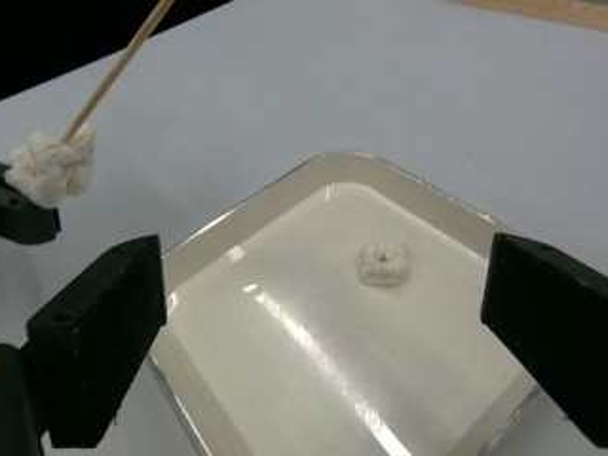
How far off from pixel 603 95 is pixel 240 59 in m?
0.284

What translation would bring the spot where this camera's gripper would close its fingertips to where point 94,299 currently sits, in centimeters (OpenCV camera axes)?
(-3.8, 0.5, -4.7)

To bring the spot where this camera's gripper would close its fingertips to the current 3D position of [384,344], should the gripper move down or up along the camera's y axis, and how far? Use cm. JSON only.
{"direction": "down", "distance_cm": 4.1}

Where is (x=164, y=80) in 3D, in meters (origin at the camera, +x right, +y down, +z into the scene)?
(-0.130, -0.137, 0.378)

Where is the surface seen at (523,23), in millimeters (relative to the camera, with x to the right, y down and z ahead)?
(180, -168, 345)

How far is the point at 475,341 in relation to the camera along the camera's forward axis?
166 millimetres

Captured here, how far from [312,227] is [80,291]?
160 mm

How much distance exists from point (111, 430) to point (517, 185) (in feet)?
0.743

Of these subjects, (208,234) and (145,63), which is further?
(145,63)

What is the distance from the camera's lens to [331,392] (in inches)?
6.29

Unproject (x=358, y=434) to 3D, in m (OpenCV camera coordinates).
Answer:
(0.019, 0.074, 0.148)

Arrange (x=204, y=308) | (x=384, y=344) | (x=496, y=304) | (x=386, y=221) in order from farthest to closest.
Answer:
(x=386, y=221) → (x=204, y=308) → (x=384, y=344) → (x=496, y=304)

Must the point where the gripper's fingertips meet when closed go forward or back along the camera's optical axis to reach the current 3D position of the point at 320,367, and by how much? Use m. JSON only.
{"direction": "forward", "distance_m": 0.054}

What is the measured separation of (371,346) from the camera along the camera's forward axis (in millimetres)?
170

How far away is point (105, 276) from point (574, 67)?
0.332 metres

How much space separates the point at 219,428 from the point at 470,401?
0.306ft

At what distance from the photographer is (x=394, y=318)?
17.8 cm

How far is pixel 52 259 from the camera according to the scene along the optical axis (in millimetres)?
237

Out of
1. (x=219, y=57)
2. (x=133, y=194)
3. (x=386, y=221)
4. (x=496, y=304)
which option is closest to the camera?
(x=496, y=304)

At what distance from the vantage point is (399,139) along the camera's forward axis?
10.43 inches

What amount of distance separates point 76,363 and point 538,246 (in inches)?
3.49

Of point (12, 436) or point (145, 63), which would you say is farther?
point (145, 63)

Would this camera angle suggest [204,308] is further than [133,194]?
No

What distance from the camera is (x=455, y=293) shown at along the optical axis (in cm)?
18.2

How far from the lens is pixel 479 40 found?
338mm

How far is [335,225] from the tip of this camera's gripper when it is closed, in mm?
108

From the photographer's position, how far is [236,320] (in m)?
0.188
